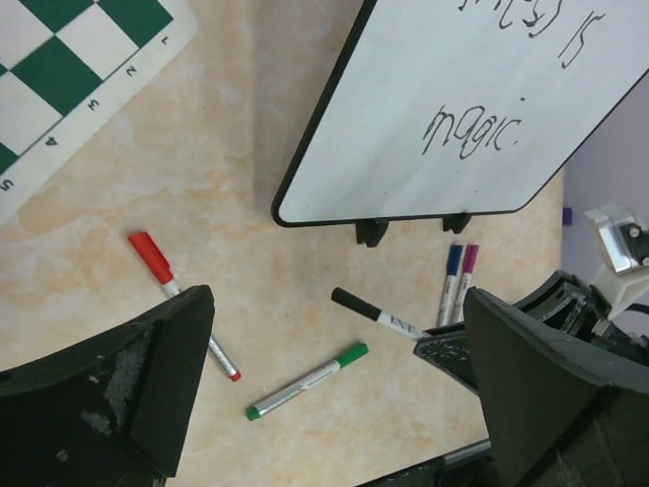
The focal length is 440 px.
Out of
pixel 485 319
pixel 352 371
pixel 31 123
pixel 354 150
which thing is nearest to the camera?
pixel 485 319

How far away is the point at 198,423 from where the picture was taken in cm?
34.1

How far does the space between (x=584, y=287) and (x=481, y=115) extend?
17.7 centimetres

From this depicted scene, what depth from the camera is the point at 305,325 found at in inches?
16.05

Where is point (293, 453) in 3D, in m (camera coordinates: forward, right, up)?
(0.398, -0.028, -0.191)

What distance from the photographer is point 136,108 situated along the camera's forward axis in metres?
0.31

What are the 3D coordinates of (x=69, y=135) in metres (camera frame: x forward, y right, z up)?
(0.285, -0.165, 0.070)

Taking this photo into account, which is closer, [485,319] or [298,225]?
[485,319]

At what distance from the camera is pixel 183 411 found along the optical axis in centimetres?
12.6

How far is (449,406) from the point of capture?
553 mm

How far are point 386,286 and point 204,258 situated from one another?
212 mm

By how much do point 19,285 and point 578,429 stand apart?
0.30 metres

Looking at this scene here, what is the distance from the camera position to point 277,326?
38.8 centimetres

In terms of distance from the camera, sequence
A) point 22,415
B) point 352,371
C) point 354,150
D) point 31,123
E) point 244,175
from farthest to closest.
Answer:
point 352,371
point 244,175
point 354,150
point 31,123
point 22,415

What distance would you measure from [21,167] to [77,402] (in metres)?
0.25

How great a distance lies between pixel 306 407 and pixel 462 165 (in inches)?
11.06

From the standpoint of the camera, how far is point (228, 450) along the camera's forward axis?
358 millimetres

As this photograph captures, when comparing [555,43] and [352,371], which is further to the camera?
[352,371]

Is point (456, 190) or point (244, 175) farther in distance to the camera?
point (456, 190)

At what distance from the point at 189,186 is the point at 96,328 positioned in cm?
11.9

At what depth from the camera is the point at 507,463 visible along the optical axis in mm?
106

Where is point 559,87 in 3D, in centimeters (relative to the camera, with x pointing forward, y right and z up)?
(41.7, 22.8, 15.1)

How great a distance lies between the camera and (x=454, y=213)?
51.7 centimetres
